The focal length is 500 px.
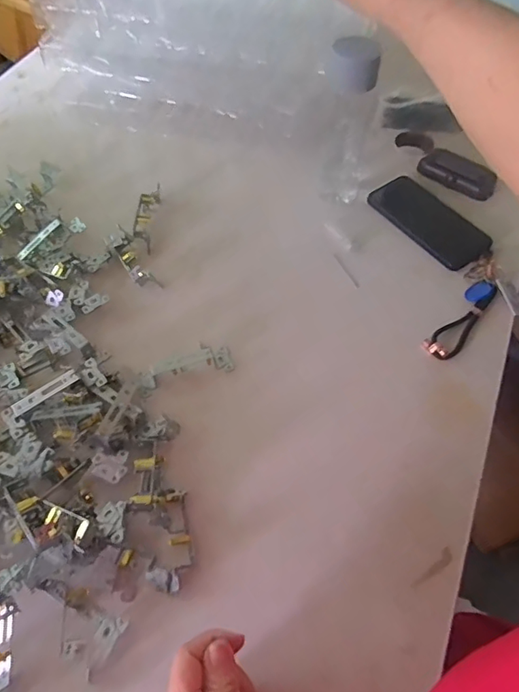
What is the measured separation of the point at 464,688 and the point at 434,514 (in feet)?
0.67

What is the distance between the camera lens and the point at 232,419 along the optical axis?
0.53 m

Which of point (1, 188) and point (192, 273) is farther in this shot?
point (1, 188)

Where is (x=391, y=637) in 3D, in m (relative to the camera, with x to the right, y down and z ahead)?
(0.111, 0.246, 0.419)

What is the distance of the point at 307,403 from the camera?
0.54 metres

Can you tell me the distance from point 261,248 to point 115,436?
12.44 inches

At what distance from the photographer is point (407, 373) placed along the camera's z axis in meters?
0.56

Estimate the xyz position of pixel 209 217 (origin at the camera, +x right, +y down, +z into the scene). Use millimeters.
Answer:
(-69, -178, 690)

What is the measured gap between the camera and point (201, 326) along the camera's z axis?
58.9 centimetres

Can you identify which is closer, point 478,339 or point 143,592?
point 143,592

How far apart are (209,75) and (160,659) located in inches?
26.88

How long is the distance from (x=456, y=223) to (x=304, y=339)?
0.912ft

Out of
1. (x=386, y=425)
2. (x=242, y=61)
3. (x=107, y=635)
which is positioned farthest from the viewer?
(x=242, y=61)

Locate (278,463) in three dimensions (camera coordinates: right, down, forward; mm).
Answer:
(19, 119, 503)

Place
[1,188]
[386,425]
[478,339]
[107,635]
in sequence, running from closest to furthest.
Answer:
[107,635]
[386,425]
[478,339]
[1,188]

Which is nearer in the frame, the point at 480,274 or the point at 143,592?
the point at 143,592

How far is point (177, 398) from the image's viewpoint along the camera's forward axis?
537 millimetres

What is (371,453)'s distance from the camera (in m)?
0.51

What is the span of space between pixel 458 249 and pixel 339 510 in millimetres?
381

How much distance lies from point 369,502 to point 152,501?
0.20 meters

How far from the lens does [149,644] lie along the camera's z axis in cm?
41.1

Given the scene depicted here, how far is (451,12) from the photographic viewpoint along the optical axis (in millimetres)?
341

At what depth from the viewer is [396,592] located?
43.6 centimetres
